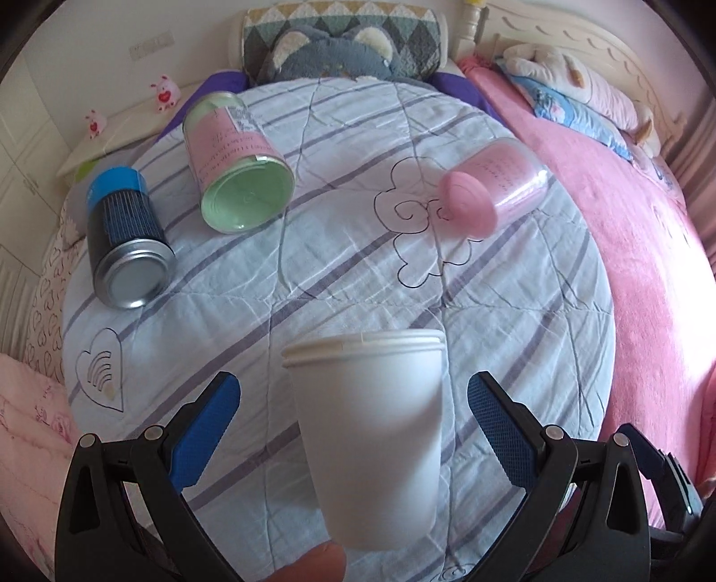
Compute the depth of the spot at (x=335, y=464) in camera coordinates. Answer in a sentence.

Its depth is about 9.2 centimetres.

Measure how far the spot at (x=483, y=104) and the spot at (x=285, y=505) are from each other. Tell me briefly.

Somewhere around 88.0 centimetres.

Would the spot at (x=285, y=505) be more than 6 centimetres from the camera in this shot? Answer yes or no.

Yes

